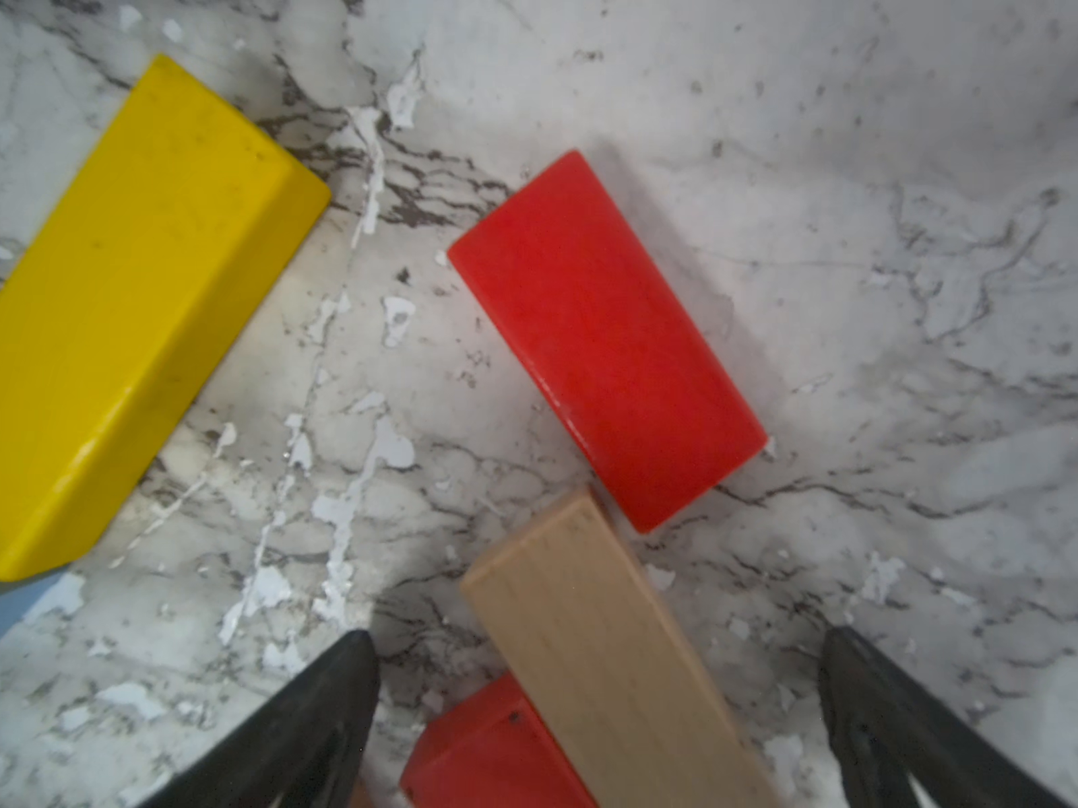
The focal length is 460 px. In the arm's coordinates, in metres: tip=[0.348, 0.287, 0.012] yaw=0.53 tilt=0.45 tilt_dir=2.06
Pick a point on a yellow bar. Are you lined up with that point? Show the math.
Yellow bar: at (182, 220)
Where the gripper would land: (589, 660)
Offset right in the picture ≈ -0.074 m
Offset up in the picture ≈ 0.079 m
Picture right, in the arm's axes = (cos(yaw), sin(yaw)) = (cos(0.53), sin(0.53)) = (0.863, 0.506)
Picture up, in the arm's axes = (-sin(yaw), cos(yaw)) = (-0.506, 0.863)
Move = offset right × picture right + offset up × picture up = -0.074 × (0.863, 0.506) + 0.079 × (-0.506, 0.863) = (-0.104, 0.031) m
Goal = tip + move = (0.348, 0.287) + (-0.104, 0.031) = (0.244, 0.318) m
Length of the move = √((-0.104)² + 0.031²) = 0.109 m
Lined up (within 0.02 m)? 0.109 ≥ 0.02, so no
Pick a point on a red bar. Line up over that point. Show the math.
Red bar: at (554, 264)
Where the gripper would land: (589, 660)
Offset right in the picture ≈ -0.008 m
Offset up in the picture ≈ 0.073 m
Picture right, in the arm's axes = (cos(yaw), sin(yaw)) = (cos(0.53), sin(0.53)) = (0.863, 0.506)
Picture up, in the arm's axes = (-sin(yaw), cos(yaw)) = (-0.506, 0.863)
Move = offset right × picture right + offset up × picture up = -0.008 × (0.863, 0.506) + 0.073 × (-0.506, 0.863) = (-0.044, 0.059) m
Goal = tip + move = (0.348, 0.287) + (-0.044, 0.059) = (0.304, 0.346) m
Length of the move = √((-0.044)² + 0.059²) = 0.074 m
Lined up to begin with (within 0.02 m)? 0.074 ≥ 0.02, so no
